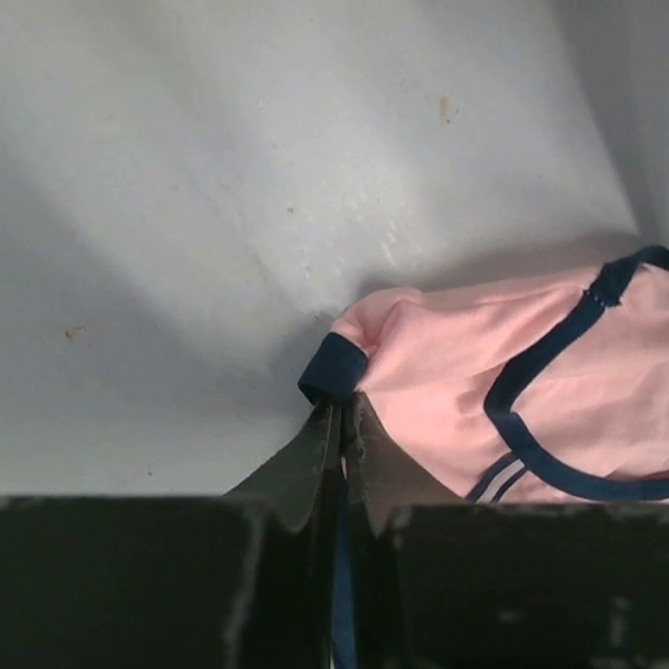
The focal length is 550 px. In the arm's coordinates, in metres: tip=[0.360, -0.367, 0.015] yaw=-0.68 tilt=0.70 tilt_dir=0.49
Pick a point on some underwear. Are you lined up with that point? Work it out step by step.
Underwear: pixel (619, 382)
Where the gripper would land if it went straight down: (337, 399)
Gap right in the picture ≈ 0.101 m
Gap up in the picture ≈ -0.007 m (measured in the arm's xy plane; from this camera angle, the point appears above the landing spot)
Picture right, in the arm's axes = (cos(yaw), sin(yaw)) = (cos(-0.68), sin(-0.68)) = (0.778, -0.629)
Picture up, in the arm's axes = (-sin(yaw), cos(yaw)) = (0.629, 0.778)
Move = gap right × picture right + gap up × picture up = 0.101 × (0.778, -0.629) + (-0.007) × (0.629, 0.778) = (0.074, -0.069) m
Goal = tip + move = (0.360, -0.367) + (0.074, -0.069) = (0.434, -0.436) m
Length of the move = √(0.074² + (-0.069)²) = 0.101 m
Lined up (within 0.02 m)? 0.101 ≥ 0.02, so no
